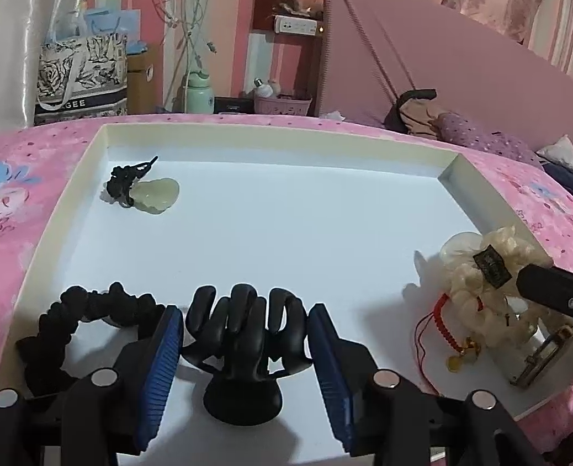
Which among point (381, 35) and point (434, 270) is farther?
point (381, 35)

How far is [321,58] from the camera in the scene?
1004 mm

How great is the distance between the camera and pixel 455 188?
11.78 inches

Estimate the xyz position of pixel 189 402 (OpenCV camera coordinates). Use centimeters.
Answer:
(-3.7, 6.8, 12.2)

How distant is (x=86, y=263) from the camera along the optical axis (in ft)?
0.532

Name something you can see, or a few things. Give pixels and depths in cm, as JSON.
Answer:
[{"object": "pink headboard", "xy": [438, 61], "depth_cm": 107.4}, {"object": "black scrunchie", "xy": [77, 316], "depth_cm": 12.0}, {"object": "gold charm", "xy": [456, 363], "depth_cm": 15.7}, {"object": "white tray", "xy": [62, 232], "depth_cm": 15.1}]

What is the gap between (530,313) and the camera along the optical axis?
0.488 feet

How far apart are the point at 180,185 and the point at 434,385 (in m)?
0.200

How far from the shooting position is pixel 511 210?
9.38 inches

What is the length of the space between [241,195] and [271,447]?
16.3 centimetres

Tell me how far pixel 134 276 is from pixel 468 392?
0.185 m

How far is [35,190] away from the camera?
0.634ft

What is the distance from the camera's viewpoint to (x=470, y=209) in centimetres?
28.0

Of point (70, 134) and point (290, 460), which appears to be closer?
point (290, 460)

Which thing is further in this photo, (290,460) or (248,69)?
(248,69)

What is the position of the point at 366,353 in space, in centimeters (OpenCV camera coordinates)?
(2.3, 3.3, 8.9)

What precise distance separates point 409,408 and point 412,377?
0.095 metres

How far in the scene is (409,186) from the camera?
288 mm
